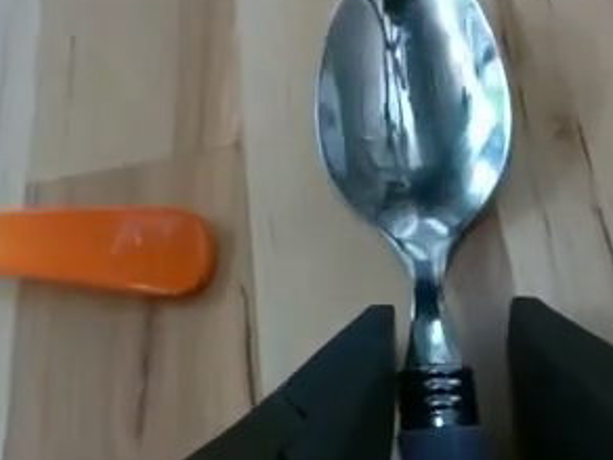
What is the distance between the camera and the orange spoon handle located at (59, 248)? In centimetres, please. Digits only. 11.0
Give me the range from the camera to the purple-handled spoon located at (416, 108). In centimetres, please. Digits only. 9.0
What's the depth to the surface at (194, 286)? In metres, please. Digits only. 0.104
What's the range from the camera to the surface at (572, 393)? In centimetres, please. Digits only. 7.6
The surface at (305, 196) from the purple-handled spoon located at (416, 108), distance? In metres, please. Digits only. 0.025
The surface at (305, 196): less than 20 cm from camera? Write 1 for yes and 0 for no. 1
